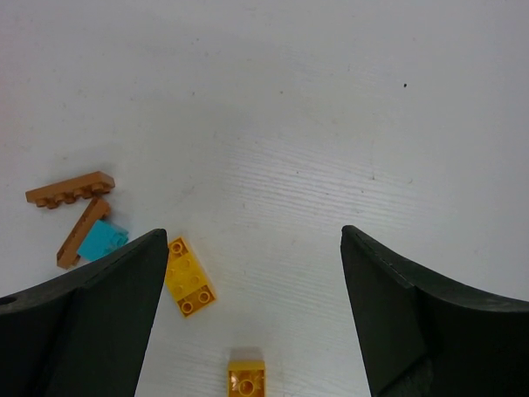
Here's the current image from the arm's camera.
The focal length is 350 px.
Would the gripper fingertips undershoot the orange-yellow brick @ column 191, row 290 given a forward move of 0.92 inches?
yes
To be placed on the yellow brick @ column 245, row 374, does the orange-yellow brick @ column 191, row 290 have to go down or up in the frame?
down
State whether the gripper appears to the left or right of the orange-yellow brick @ column 191, row 290 in the photo.
right
quick check: the yellow brick @ column 245, row 374 to the left of gripper?
yes
